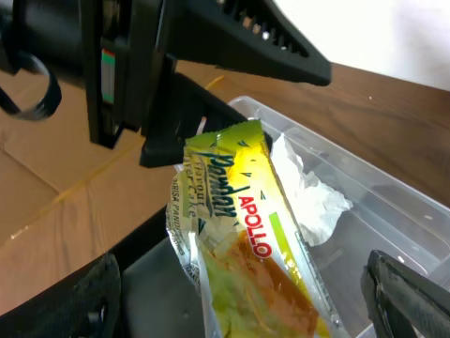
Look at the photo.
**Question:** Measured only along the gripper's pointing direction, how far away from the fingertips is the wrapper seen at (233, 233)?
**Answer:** Approx. 3.4cm

